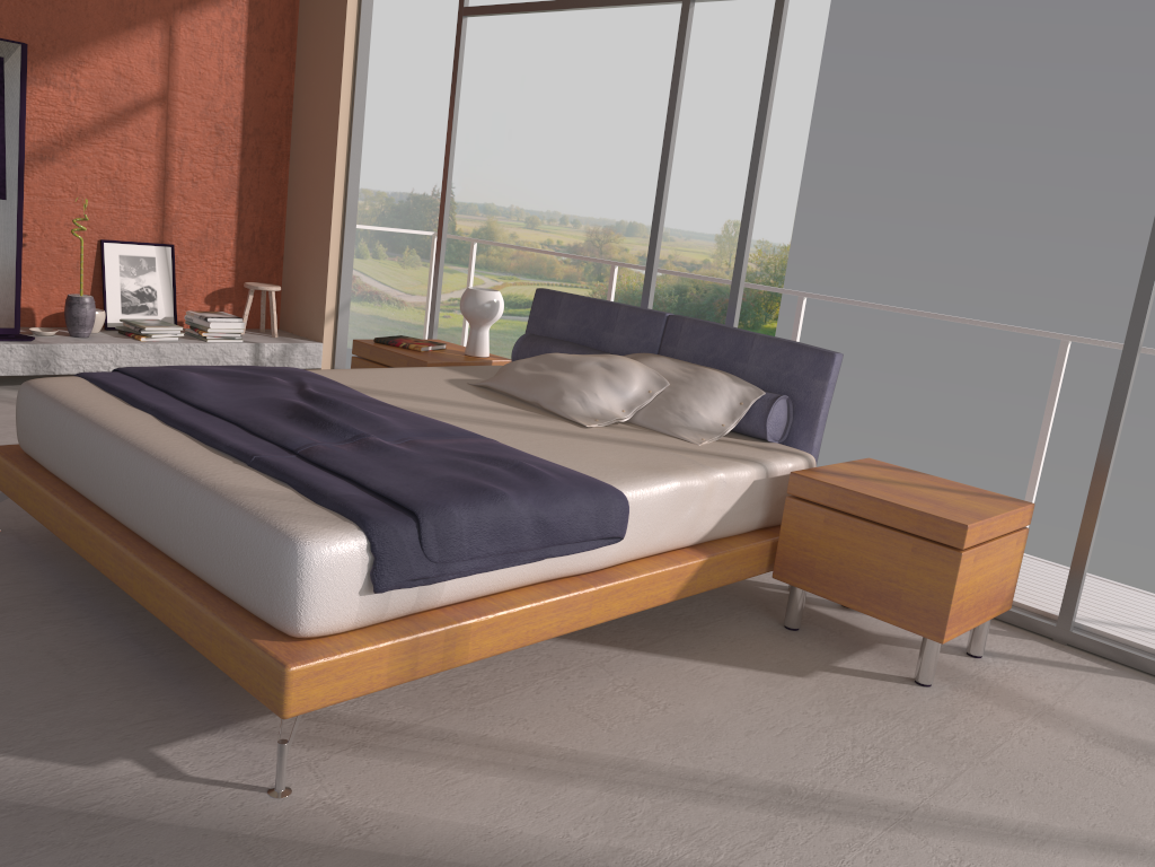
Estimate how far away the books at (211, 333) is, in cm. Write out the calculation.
Edges: (186, 331), (242, 336)
Physical size ≈ 36.7 cm
Apparent size = sqrt((242 - 186)^2 + (336 - 331)^2) = 56 px
Focal length ≈ 1000 px
Depth = focal length * physical size / apparent size = 1000 * 36.7 / 56 = 655.4 cm
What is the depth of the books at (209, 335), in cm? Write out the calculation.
Edges: (184, 333), (242, 338)
Physical size ≈ 37.6 cm
Apparent size = sqrt((242 - 184)^2 + (338 - 333)^2) = 58 px
Depth = focal length * physical size / apparent size = 1000 * 37.6 / 58 = 648.3 cm
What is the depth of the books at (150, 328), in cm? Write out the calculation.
Edges: (118, 327), (182, 332)
Physical size ≈ 40.2 cm
Apparent size = sqrt((182 - 118)^2 + (332 - 327)^2) = 64 px
Depth = focal length * physical size / apparent size = 1000 * 40.2 / 64 = 628.1 cm
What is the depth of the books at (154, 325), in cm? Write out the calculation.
Edges: (117, 326), (183, 327)
Physical size ≈ 40.8 cm
Apparent size = sqrt((183 - 117)^2 + (327 - 326)^2) = 66 px
Depth = focal length * physical size / apparent size = 1000 * 40.8 / 66 = 618.2 cm
